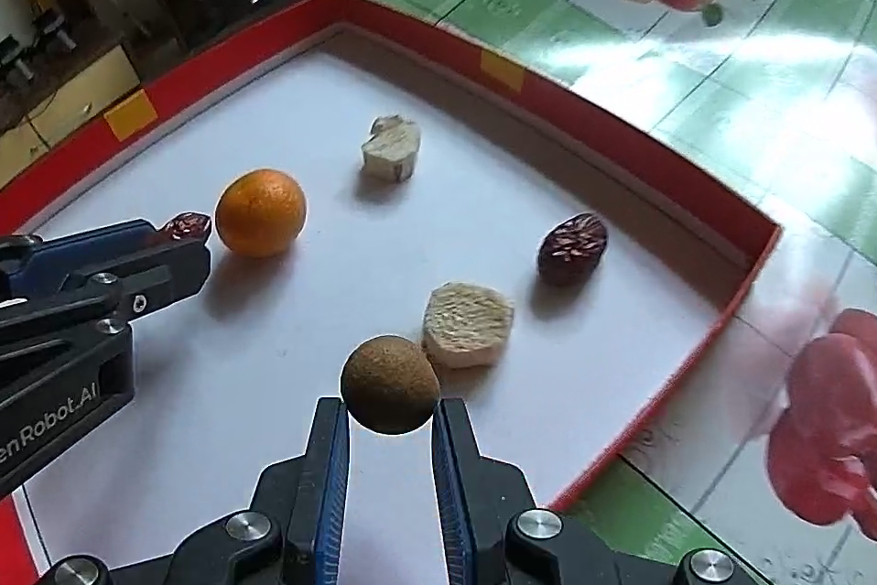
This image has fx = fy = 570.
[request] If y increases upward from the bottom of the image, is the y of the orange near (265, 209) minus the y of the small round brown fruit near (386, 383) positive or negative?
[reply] Positive
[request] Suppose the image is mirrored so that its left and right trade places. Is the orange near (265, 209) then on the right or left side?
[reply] Right
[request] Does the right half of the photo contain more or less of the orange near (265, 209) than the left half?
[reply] Less
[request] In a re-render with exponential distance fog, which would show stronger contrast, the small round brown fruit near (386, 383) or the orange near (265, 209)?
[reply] The small round brown fruit
